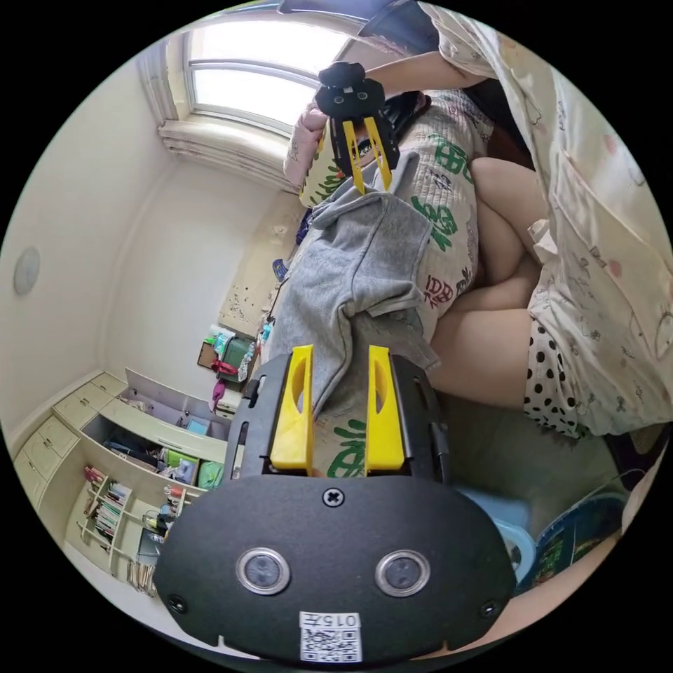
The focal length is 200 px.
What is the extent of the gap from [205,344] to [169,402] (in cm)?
159.0

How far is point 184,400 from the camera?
10.478 feet

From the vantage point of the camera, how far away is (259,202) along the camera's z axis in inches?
116.52

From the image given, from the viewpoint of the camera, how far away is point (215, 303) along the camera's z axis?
3.136m

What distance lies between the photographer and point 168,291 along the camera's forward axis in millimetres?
2786

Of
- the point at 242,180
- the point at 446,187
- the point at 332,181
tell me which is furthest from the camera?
the point at 242,180

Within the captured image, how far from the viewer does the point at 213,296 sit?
3096mm

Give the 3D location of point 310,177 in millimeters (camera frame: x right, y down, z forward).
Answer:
(-311, -1773, 1638)

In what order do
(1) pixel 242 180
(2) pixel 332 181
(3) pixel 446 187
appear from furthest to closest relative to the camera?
(1) pixel 242 180 → (2) pixel 332 181 → (3) pixel 446 187

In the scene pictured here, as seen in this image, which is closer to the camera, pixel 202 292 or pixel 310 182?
pixel 310 182

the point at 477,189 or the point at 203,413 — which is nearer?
the point at 477,189

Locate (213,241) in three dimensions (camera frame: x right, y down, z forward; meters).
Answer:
(-2.294, -1.868, 2.875)

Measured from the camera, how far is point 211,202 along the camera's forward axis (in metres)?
2.650

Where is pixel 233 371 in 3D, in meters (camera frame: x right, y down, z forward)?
(-1.767, 0.458, 2.987)

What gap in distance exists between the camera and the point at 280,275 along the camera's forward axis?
3.223 meters

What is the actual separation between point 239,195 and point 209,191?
0.639 meters

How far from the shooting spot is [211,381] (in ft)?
10.938

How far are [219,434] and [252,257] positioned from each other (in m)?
3.546

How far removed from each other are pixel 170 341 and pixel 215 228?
228.1cm

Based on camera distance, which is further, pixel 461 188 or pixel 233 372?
pixel 233 372

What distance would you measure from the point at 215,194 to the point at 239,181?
51.3 cm

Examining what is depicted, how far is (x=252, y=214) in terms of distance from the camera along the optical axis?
2981 mm

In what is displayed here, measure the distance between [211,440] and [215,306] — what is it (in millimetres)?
2441
